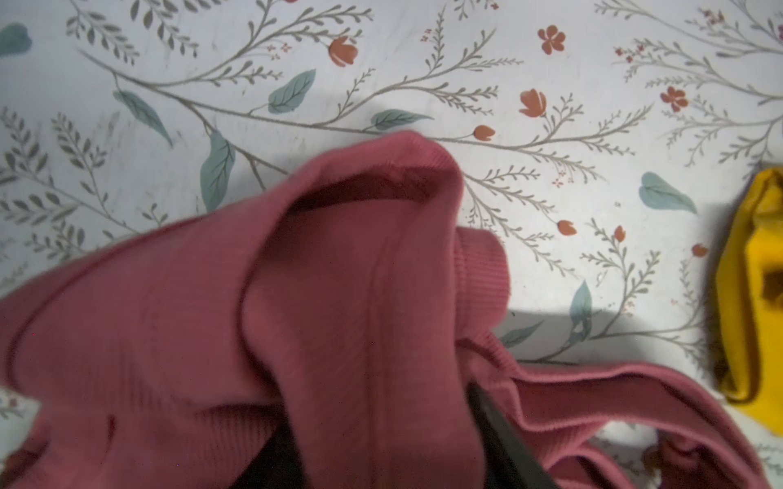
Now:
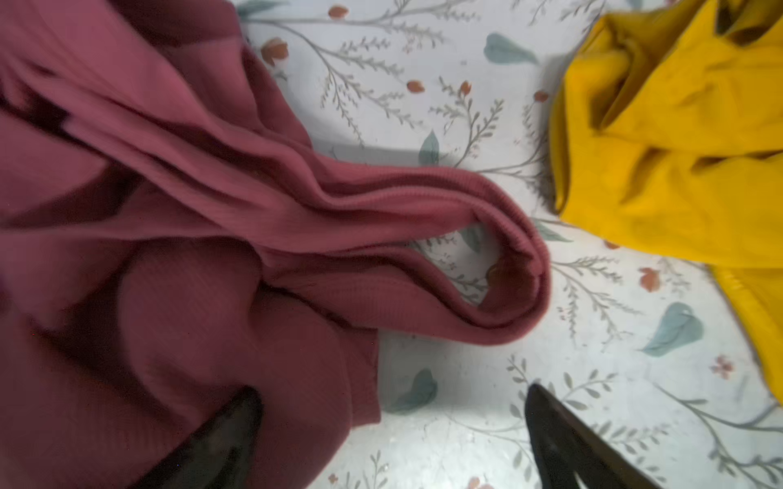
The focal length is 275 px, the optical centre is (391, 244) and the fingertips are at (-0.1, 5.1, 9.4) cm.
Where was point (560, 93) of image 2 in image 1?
[738, 265]
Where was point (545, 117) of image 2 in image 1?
[704, 276]
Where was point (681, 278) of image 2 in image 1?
out of view
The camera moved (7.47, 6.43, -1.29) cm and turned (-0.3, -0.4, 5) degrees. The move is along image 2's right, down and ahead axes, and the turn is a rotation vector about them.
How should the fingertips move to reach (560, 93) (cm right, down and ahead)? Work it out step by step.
In image 1: (738, 265)
Lens distortion: small
With the camera's turn undone = (738, 265) rotated by (0.3, 0.4, -5) degrees = (743, 233)
Shift in x = 743 − 560 = 183 px
Pixels from centre = 743 − 391 = 352 px
Depth = (focal length × move right − pixels from centre × move ahead) ÷ shift = (275 × 7.47 − 352 × (-1.29)) ÷ 183 = (2054.25 − (-454.08)) ÷ 183 = 2508.33 ÷ 183 = 13.7 cm
Right of the camera ≈ 8.4 cm
Down from the camera ≈ -7.0 cm
Offset = (right, down, depth) − fingertips = (8.4, -7.0, 13.7) − (-0.1, 5.1, 9.4) = (8.5, -12.1, 4.3) cm
Between the fingers? no
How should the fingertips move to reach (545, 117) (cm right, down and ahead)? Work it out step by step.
In image 1: (704, 276)
Lens distortion: small
With the camera's turn undone = (704, 276) rotated by (0.3, 0.4, -5) degrees = (710, 247)
Shift in x = 710 − 545 = 165 px
Pixels from centre = 710 − 391 = 319 px
Depth = (focal length × move right − pixels from centre × move ahead) ÷ shift = (275 × 7.47 − 319 × (-1.29)) ÷ 165 = (2054.25 − (-411.51)) ÷ 165 = 2465.76 ÷ 165 = 14.9 cm
Right of the camera ≈ 8.3 cm
Down from the camera ≈ -6.4 cm
Offset = (right, down, depth) − fingertips = (8.3, -6.4, 14.9) − (-0.1, 5.1, 9.4) = (8.4, -11.5, 5.5) cm
Between the fingers? no
